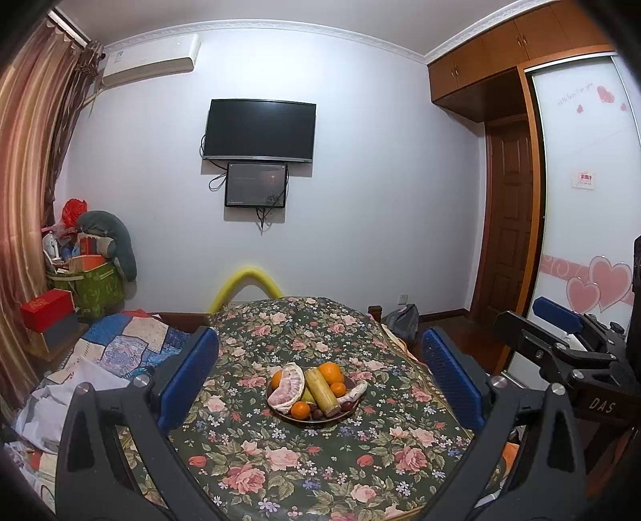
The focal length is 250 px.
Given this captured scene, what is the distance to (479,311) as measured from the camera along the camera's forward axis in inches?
81.01

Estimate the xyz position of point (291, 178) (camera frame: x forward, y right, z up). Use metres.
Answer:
(1.600, -0.205, 0.540)

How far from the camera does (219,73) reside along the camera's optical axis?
4.266 feet

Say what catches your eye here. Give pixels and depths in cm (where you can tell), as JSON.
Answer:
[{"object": "basket", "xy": [92, 288]}, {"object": "patchwork quilt", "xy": [128, 344], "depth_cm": 73.0}, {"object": "floral-covered table", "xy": [280, 461], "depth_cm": 28.6}, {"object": "yellow padded arch", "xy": [248, 273], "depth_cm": 162.1}, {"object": "yellow-green sugarcane stick", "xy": [320, 390], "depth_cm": 41.9}]

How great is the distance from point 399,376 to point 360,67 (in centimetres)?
209.0

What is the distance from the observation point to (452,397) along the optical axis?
82mm

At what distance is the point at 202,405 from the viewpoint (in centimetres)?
36.9

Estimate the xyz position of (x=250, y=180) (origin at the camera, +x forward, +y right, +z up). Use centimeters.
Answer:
(146.4, -44.9, 49.8)

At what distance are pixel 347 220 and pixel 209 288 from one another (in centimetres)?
109.4

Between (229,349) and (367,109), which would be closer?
(229,349)

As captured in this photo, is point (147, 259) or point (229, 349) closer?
point (229, 349)

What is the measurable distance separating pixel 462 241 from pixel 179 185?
2.444 m

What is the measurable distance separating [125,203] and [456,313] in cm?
310.0

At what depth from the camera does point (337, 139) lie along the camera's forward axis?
1620mm

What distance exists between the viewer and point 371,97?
160.7 cm

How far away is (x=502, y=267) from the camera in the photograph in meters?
1.802

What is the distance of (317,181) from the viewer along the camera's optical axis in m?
1.651
